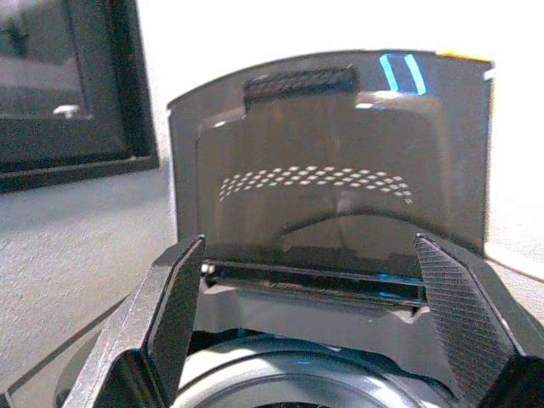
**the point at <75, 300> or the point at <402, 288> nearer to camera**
The point at <402, 288>

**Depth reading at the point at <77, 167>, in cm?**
54.4 centimetres

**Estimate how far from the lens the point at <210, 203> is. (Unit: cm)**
51.1 centimetres

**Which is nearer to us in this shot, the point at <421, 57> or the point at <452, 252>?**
The point at <452, 252>

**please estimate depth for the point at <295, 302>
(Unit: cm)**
46.2 centimetres

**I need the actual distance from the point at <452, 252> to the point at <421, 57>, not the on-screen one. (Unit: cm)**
35.2 centimetres

